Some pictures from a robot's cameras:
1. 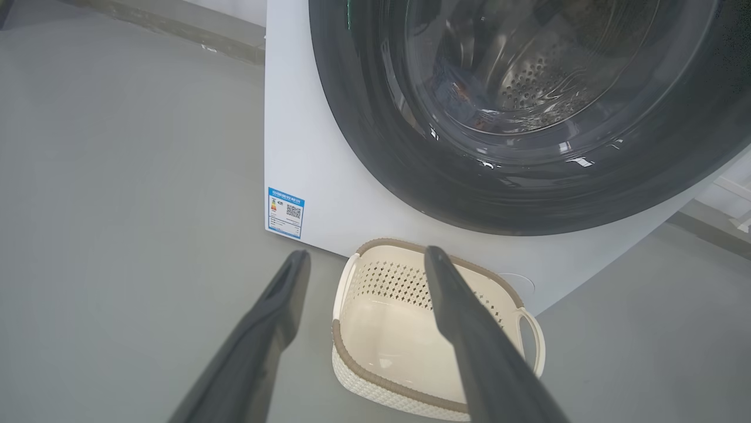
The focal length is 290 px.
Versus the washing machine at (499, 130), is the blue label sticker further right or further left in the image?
Left.

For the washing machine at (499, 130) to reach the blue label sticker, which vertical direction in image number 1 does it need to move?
Down.

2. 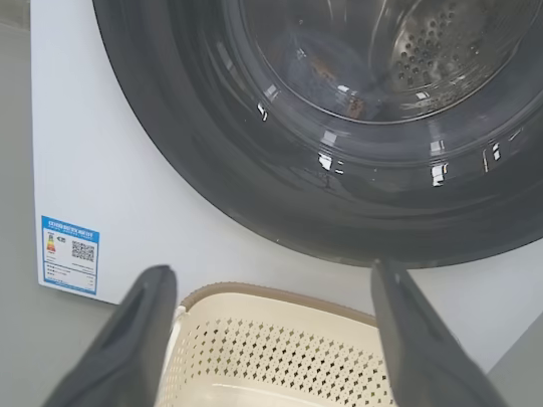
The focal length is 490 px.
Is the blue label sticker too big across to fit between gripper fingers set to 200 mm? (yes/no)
No.

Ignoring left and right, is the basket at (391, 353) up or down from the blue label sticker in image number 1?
Down.

